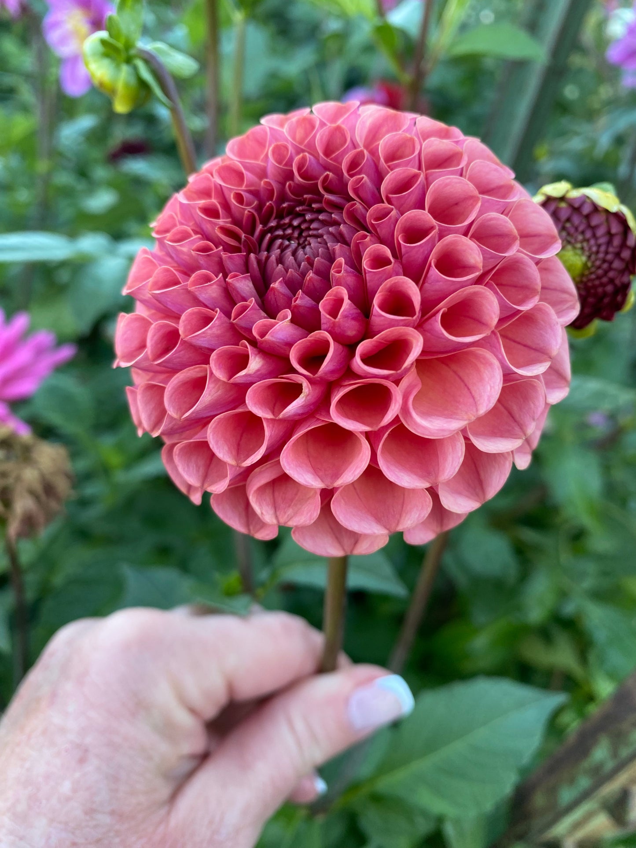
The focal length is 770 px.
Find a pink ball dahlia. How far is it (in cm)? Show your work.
Pixel: (349, 326)
Edge pixels: (176, 482), (512, 181)
Size in pixels = √((512 - 176)² + (482 - 181)²) = 451 px
True size ≈ 9.5 cm
Depth = focal length · true size / size in pixels = 770 · 9.5 / 451 = 16.2 cm
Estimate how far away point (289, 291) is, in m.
0.16
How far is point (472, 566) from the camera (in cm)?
32.0
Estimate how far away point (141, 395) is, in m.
0.17
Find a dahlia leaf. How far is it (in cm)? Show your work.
Pixel: (464, 745)
Edge pixels: (352, 793), (557, 693)
Size in pixels = √((557 - 352)² + (793 - 693)²) = 228 px
True size ≈ 7.7 cm
Depth = focal length · true size / size in pixels = 770 · 7.7 / 228 = 26.0 cm
